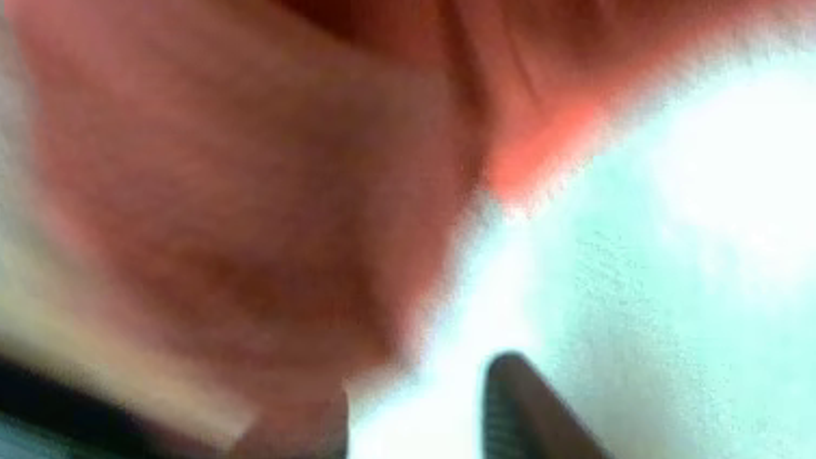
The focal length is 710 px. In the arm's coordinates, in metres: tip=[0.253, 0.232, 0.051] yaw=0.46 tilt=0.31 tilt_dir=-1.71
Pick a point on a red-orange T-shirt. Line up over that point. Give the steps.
Red-orange T-shirt: pixel (375, 22)
Going straight down, the gripper lands at: (470, 111)
Offset right in the picture ≈ -0.019 m
Offset up in the picture ≈ 0.018 m
Picture right, in the arm's axes = (cos(yaw), sin(yaw)) = (cos(0.46), sin(0.46)) = (0.896, 0.444)
Picture up, in the arm's axes = (-sin(yaw), cos(yaw)) = (-0.444, 0.896)
Move = offset right × picture right + offset up × picture up = -0.019 × (0.896, 0.444) + 0.018 × (-0.444, 0.896) = (-0.025, 0.008) m
New position = tip + move = (0.253, 0.232) + (-0.025, 0.008) = (0.228, 0.240) m
Length of the move = √((-0.025)² + 0.008²) = 0.026 m
Lined up to begin with (within 0.02 m)? 0.026 ≥ 0.02, so no
